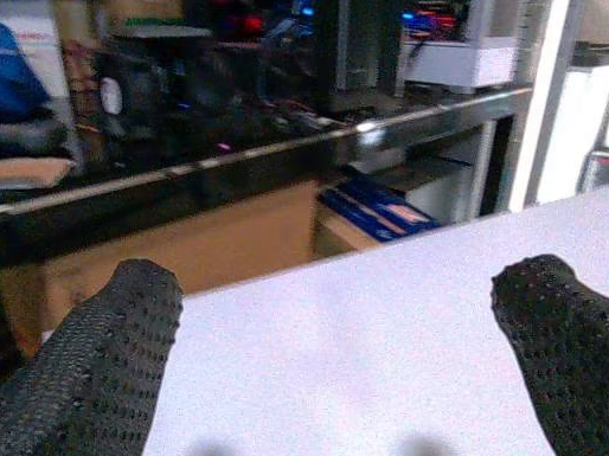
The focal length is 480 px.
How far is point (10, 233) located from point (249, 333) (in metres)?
0.36

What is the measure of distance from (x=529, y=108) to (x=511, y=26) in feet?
0.80

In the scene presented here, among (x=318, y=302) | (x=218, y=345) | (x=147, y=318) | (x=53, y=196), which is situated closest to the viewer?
(x=147, y=318)

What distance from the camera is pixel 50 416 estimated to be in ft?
0.19

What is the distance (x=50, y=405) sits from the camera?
6.0cm

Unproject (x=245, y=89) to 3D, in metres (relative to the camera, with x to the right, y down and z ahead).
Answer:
(-0.102, -0.243, 0.854)

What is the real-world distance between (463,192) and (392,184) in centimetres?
33.9

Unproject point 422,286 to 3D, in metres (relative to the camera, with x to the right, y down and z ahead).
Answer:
(0.068, 0.033, 0.276)

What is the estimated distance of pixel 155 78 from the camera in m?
0.65

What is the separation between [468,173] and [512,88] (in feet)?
0.91

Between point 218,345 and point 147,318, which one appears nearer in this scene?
point 147,318

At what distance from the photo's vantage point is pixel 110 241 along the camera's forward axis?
558 millimetres

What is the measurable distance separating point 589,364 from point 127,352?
7.1 cm

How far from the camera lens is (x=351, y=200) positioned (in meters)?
0.95

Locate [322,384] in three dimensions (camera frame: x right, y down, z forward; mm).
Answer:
(8, 67, 206)

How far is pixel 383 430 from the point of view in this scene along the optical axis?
0.18 m

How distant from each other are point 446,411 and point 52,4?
1058 mm

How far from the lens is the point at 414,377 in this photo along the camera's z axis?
20.9 centimetres

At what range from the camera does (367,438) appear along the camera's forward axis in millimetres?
180

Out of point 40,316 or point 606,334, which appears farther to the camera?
point 40,316

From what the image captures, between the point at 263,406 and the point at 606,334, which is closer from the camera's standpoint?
the point at 606,334

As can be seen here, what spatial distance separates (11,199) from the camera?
47.5 centimetres

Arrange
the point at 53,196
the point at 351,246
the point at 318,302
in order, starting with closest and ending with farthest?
the point at 318,302 → the point at 53,196 → the point at 351,246
